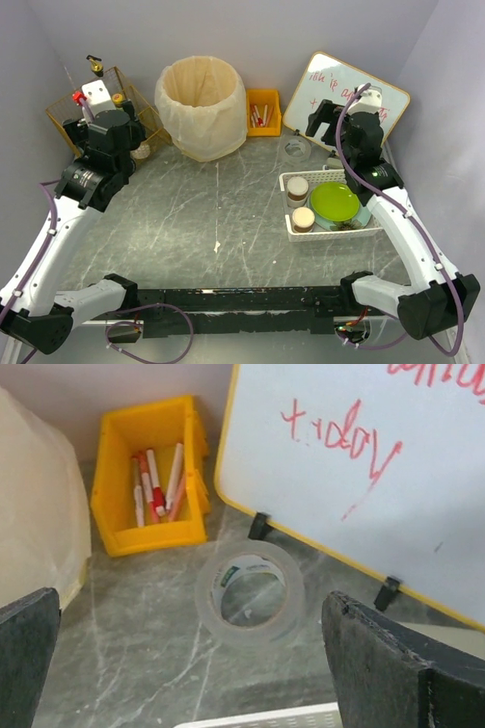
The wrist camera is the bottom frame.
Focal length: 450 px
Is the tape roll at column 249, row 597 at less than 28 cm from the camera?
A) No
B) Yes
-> A) No
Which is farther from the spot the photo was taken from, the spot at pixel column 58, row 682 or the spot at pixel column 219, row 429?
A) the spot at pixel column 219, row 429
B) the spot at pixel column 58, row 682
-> A) the spot at pixel column 219, row 429
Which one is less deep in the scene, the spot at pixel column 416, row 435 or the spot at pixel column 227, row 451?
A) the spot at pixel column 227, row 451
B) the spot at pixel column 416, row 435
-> B) the spot at pixel column 416, row 435
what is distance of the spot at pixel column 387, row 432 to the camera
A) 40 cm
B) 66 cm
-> A) 40 cm
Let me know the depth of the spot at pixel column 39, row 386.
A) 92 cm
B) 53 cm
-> B) 53 cm
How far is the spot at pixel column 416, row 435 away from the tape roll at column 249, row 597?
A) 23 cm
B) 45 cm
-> A) 23 cm
